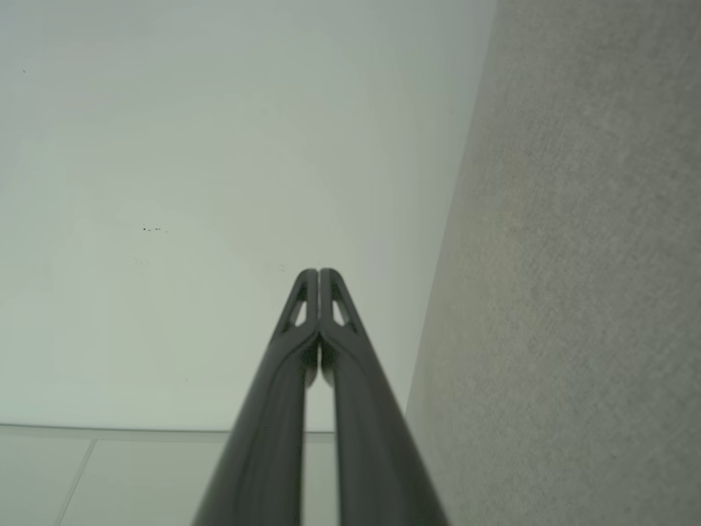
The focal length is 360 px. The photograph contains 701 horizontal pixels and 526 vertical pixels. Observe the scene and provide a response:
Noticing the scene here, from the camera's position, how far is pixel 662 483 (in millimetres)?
156

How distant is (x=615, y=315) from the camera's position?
7.01 inches

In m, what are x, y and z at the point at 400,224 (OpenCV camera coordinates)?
(0.092, -0.072, 0.675)

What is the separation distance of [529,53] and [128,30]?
1.786 feet

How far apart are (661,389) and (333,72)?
52.9 centimetres

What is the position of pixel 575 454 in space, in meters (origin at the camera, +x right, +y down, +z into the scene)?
(0.124, 0.106, 0.205)

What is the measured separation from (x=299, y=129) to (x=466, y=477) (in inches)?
20.29

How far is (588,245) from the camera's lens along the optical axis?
0.194 metres

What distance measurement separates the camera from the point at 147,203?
62.3cm

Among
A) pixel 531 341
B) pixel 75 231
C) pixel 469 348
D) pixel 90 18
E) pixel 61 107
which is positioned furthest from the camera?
pixel 75 231

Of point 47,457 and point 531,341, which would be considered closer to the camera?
point 531,341

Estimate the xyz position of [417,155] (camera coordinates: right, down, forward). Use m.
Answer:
(0.110, -0.180, 0.604)

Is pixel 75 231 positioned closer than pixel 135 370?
Yes

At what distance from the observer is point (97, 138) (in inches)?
21.84

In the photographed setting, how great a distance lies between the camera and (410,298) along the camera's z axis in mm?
775

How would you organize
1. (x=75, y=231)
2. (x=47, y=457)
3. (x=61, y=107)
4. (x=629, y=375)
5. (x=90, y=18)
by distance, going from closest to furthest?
(x=629, y=375), (x=90, y=18), (x=61, y=107), (x=75, y=231), (x=47, y=457)

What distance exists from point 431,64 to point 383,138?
12.4cm

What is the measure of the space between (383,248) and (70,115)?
59.1 cm

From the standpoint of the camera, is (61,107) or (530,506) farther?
(61,107)

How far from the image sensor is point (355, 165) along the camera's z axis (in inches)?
24.00

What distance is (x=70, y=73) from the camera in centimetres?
50.0

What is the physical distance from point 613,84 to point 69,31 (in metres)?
0.669

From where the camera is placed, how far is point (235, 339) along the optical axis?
81.4cm
